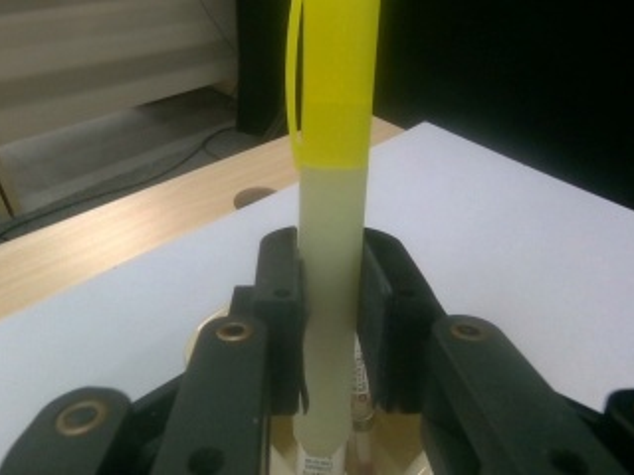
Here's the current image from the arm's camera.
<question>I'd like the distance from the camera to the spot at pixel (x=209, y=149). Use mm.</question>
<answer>1755 mm</answer>
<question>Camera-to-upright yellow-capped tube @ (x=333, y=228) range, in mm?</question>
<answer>91 mm</answer>
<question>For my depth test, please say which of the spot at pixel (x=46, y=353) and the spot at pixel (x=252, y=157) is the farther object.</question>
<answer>The spot at pixel (x=252, y=157)</answer>
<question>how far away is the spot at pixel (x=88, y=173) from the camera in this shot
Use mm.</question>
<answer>1541 mm</answer>
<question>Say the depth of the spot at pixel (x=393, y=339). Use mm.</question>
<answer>78 mm</answer>
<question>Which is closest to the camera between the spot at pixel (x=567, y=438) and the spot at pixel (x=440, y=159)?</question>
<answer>The spot at pixel (x=567, y=438)</answer>
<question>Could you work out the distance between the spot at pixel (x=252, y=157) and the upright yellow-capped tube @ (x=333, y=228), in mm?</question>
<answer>402 mm</answer>
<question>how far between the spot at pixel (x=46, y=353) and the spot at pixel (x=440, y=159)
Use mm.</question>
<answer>399 mm</answer>
